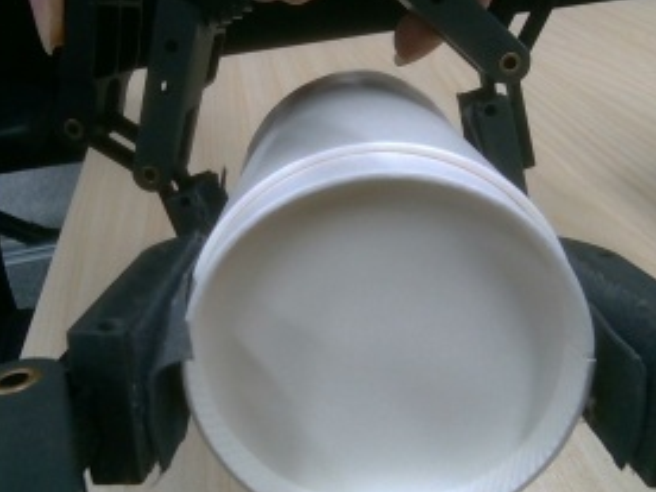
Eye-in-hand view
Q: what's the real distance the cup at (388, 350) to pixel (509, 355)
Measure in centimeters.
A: 1.6 centimeters
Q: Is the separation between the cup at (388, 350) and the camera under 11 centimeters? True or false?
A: True
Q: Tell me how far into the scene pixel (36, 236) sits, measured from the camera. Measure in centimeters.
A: 134.6 centimeters
